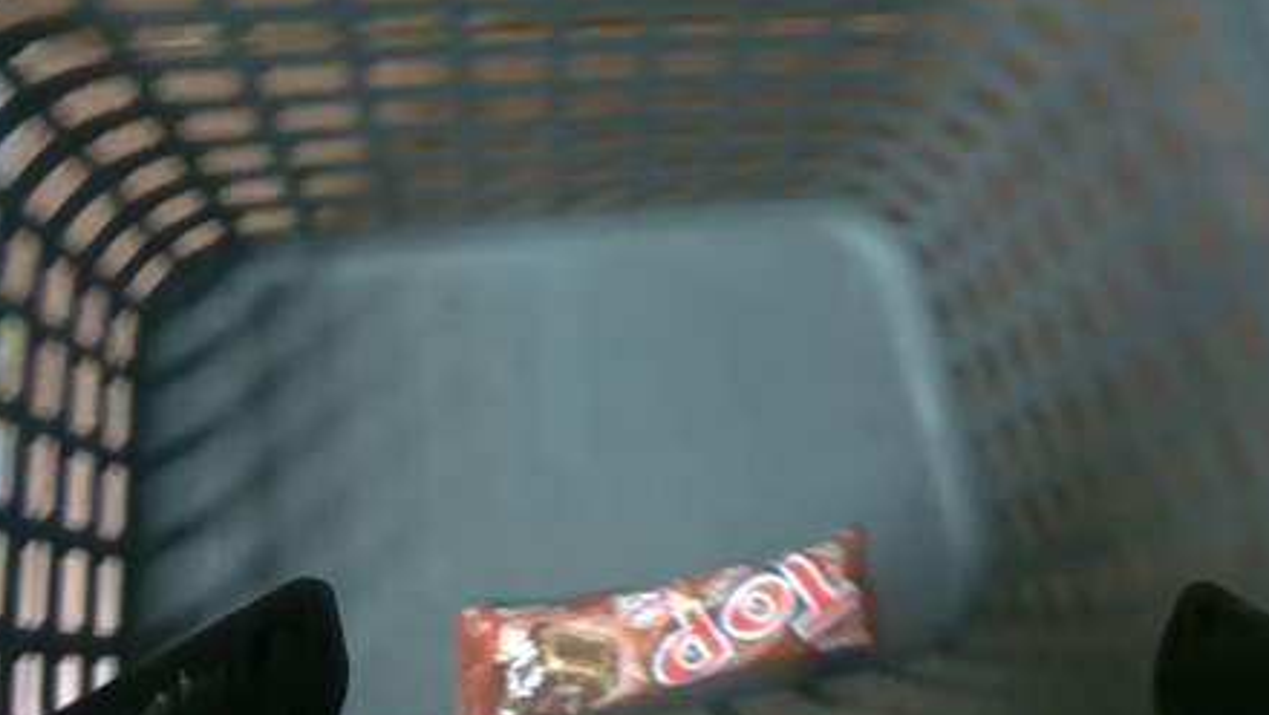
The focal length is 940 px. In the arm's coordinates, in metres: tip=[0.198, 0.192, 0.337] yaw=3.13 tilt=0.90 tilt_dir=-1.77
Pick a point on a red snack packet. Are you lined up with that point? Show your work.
Red snack packet: at (560, 661)
Spot straight below the gripper: (559, 701)
Gap right in the picture ≈ 0.000 m
Gap up in the picture ≈ 0.015 m
Picture right, in the arm's axes = (cos(yaw), sin(yaw)) = (cos(3.13), sin(3.13)) = (-1.000, 0.012)
Picture up, in the arm's axes = (-sin(yaw), cos(yaw)) = (-0.012, -1.000)
Move = gap right * picture right + gap up * picture up = 0.000 * (-1.000, 0.012) + 0.015 * (-0.012, -1.000) = (0.000, -0.015) m
New position = tip + move = (0.198, 0.192) + (0.000, -0.015) = (0.198, 0.177) m
Distance to move = sqrt(0.000^2 + (-0.015)^2) = 0.015 m
Lined up (within 0.02 m)? 0.015 < 0.02, so yes
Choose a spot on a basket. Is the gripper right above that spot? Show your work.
Basket: at (537, 191)
Spot straight below the gripper: (559, 701)
Gap right in the picture ≈ -0.030 m
Gap up in the picture ≈ 0.212 m
Picture right, in the arm's axes = (cos(yaw), sin(yaw)) = (cos(3.13), sin(3.13)) = (-1.000, 0.012)
Picture up, in the arm's axes = (-sin(yaw), cos(yaw)) = (-0.012, -1.000)
Move = gap right * picture right + gap up * picture up = -0.030 * (-1.000, 0.012) + 0.212 * (-0.012, -1.000) = (0.027, -0.212) m
New position = tip + move = (0.198, 0.192) + (0.027, -0.212) = (0.225, -0.020) m
Distance to move = sqrt(0.027^2 + (-0.212)^2) = 0.214 m
Lined up (within 0.02 m)? 0.214 >= 0.02, so no
